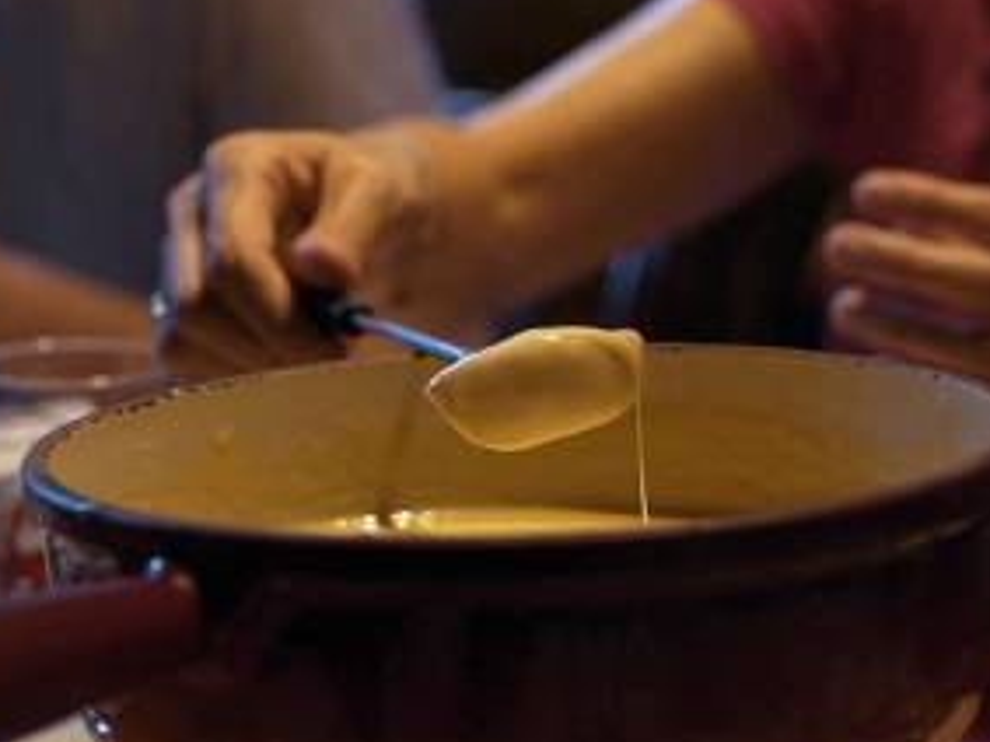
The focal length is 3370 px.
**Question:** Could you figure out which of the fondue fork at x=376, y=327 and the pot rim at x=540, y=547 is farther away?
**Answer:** The fondue fork.

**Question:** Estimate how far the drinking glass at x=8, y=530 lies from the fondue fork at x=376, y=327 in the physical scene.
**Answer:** Approximately 13.0 centimetres.

